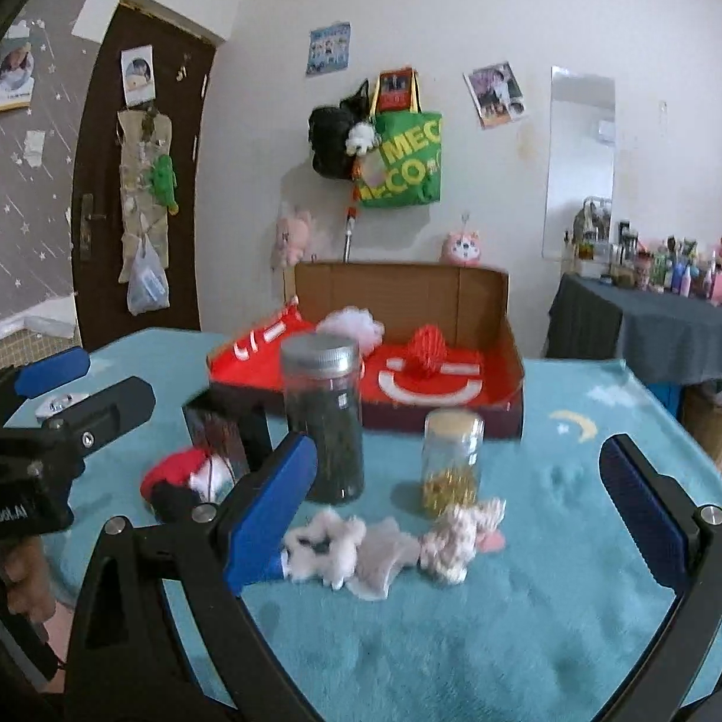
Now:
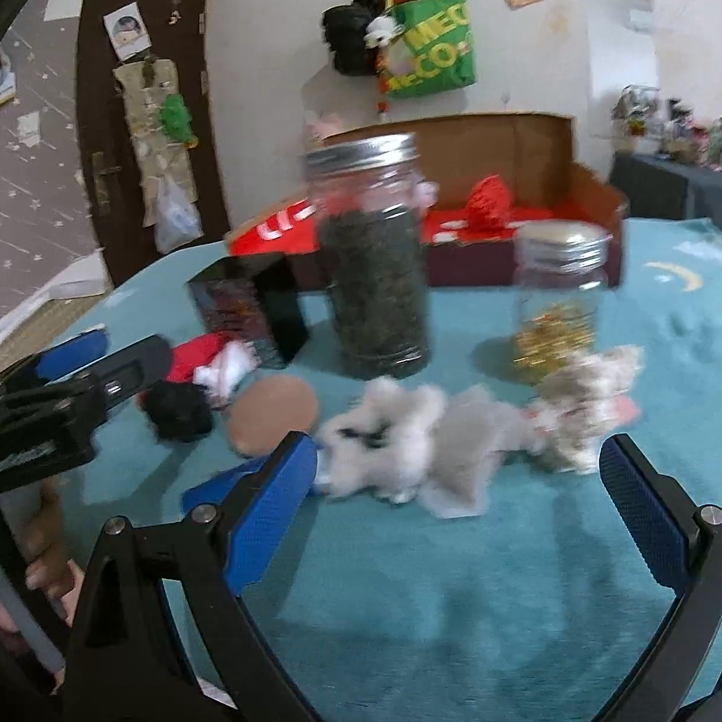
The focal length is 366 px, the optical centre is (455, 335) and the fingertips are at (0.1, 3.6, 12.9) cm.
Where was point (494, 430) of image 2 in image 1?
[397, 550]
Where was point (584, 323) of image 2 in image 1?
[468, 484]
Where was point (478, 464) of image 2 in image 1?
[385, 569]
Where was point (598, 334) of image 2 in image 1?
[482, 489]
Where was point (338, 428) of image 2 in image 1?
[297, 536]
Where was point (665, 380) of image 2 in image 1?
[533, 519]
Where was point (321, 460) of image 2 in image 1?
[285, 557]
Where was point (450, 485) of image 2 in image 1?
[367, 580]
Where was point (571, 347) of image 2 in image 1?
[457, 500]
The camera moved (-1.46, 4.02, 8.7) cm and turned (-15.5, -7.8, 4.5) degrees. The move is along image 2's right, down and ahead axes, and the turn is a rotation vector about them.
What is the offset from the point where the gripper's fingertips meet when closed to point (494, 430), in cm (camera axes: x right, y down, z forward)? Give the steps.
Match in image 1: (397, 550)
Lens distortion: too large to triangulate
Estimated depth ≈ 13.9 cm
Right of the camera = (x - centre x) · depth / focal length = (494 - 455) · 13.9 / 366 = 1.5 cm
Down from the camera = (y - centre y) · depth / focal length = (430 - 335) · 13.9 / 366 = 3.6 cm
Offset = (right, down, depth) - fingertips = (1.5, 3.6, 13.9) - (0.1, 3.6, 12.9) = (1.4, 0.0, 1.0) cm
Between the fingers? maybe
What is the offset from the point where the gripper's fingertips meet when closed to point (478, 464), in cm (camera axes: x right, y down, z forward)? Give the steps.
Match in image 1: (385, 569)
Lens distortion: too large to triangulate
Estimated depth ≈ 13.0 cm
Right of the camera ≈ 0.8 cm
Down from the camera ≈ 4.8 cm
Offset = (right, down, depth) - fingertips = (0.8, 4.8, 13.0) - (0.1, 3.6, 12.9) = (0.7, 1.2, 0.1) cm
Between the fingers? maybe
